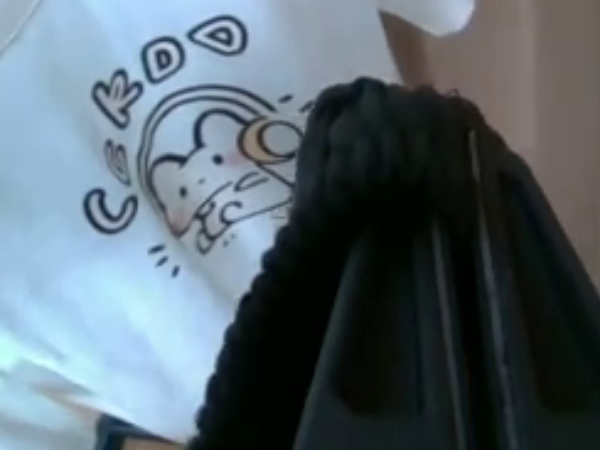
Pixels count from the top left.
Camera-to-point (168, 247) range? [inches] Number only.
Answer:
21.7
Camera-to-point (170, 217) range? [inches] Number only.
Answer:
22.7
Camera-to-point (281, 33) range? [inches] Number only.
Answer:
19.6
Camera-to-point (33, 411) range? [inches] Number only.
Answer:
22.3
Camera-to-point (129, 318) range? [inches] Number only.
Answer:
22.7
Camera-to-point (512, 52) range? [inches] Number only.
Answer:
30.9
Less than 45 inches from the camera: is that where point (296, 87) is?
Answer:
yes
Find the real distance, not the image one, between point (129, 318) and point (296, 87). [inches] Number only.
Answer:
7.8
